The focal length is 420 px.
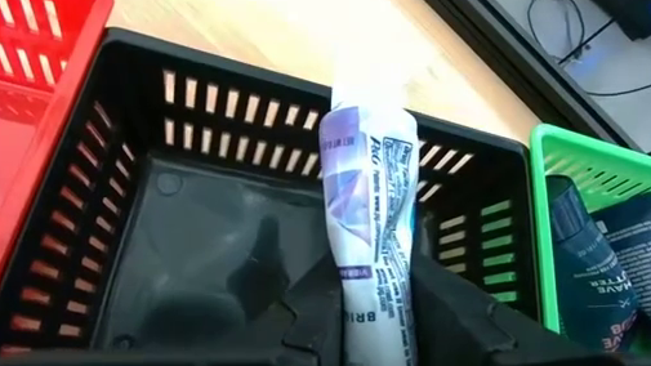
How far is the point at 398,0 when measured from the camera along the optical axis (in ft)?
0.82

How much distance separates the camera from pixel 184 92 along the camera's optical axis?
5.35 inches

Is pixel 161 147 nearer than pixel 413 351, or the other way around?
pixel 413 351

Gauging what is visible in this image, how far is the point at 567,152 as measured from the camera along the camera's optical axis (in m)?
0.17

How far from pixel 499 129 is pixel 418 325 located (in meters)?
0.18

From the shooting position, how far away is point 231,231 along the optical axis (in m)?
0.17

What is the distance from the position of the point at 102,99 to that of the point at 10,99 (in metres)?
0.06

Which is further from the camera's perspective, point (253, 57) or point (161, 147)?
point (253, 57)

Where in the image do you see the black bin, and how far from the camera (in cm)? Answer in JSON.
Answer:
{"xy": [213, 192], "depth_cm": 17.0}

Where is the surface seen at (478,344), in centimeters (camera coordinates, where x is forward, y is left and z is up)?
(6.1, -2.3, -2.4)

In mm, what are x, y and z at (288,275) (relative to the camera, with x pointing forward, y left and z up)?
(168, 15, -37)

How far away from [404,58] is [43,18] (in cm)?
16.9

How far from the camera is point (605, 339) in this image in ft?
0.59

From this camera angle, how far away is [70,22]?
0.13m

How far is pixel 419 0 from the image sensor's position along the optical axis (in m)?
0.26

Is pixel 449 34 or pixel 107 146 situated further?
pixel 449 34

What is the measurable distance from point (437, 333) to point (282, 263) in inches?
3.90

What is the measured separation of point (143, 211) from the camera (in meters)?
0.16
